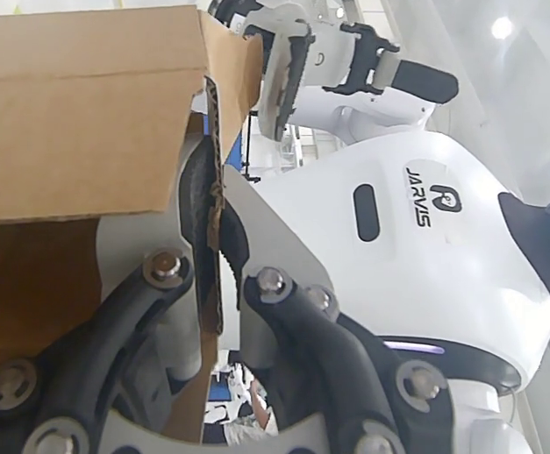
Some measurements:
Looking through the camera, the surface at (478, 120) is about 4.923 m away.
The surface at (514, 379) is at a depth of 0.463 m.
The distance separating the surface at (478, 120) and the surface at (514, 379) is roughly 5.102 m.
